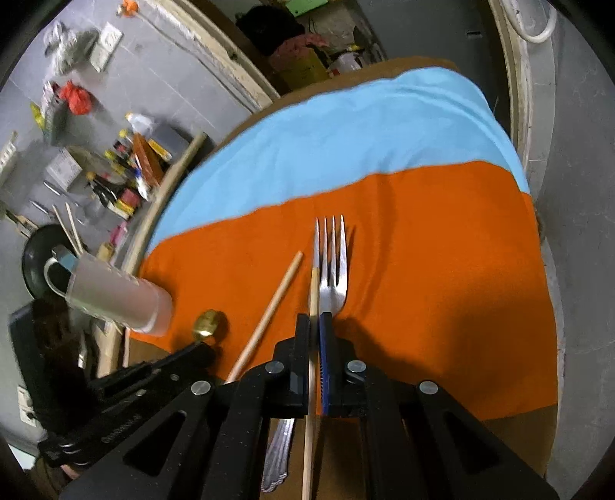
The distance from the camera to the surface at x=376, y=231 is 143 millimetres.
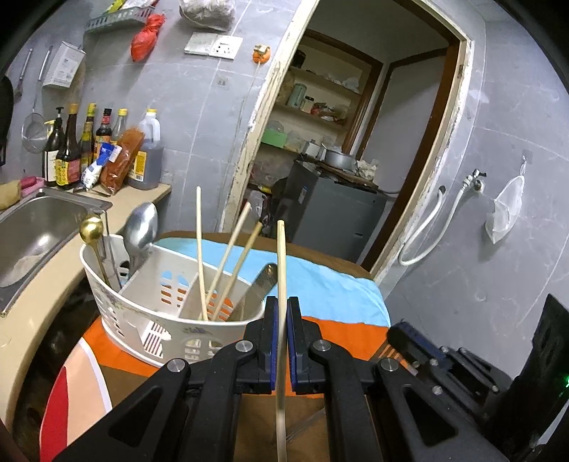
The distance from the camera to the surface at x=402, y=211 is 864 millimetres.
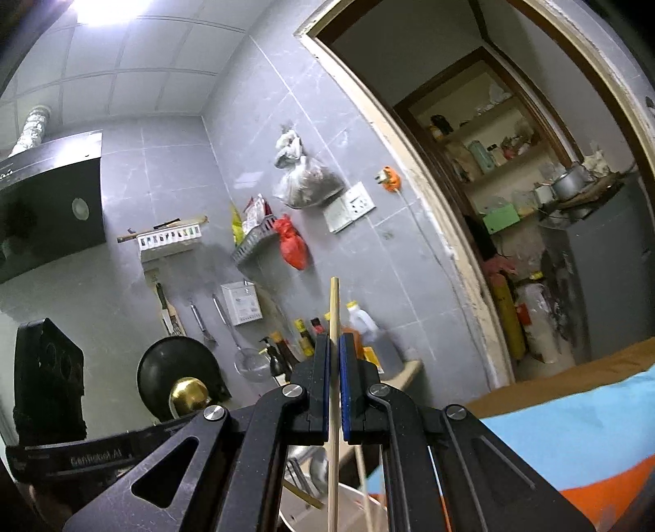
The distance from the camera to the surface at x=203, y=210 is 1002 millimetres.
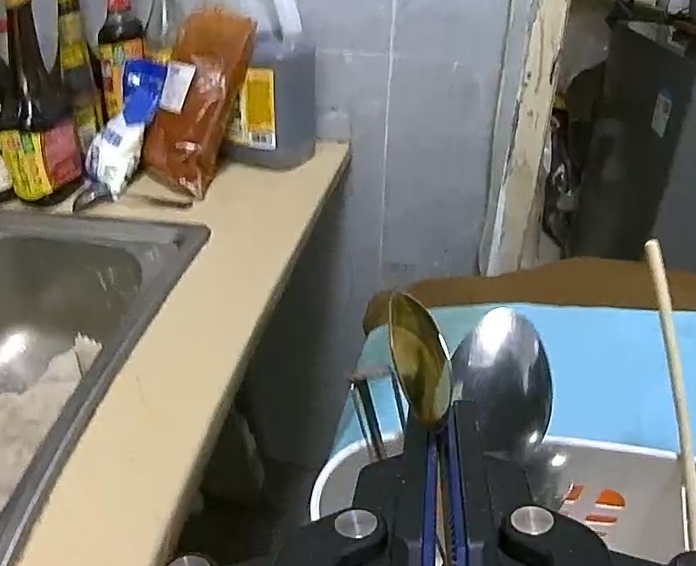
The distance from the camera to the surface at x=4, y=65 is 502 millimetres.
